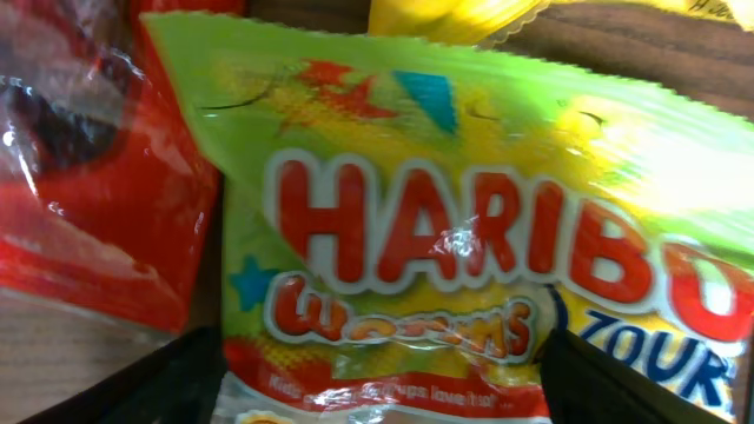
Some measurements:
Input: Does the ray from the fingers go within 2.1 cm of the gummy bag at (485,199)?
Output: No
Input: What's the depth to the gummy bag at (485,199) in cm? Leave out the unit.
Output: 8.2
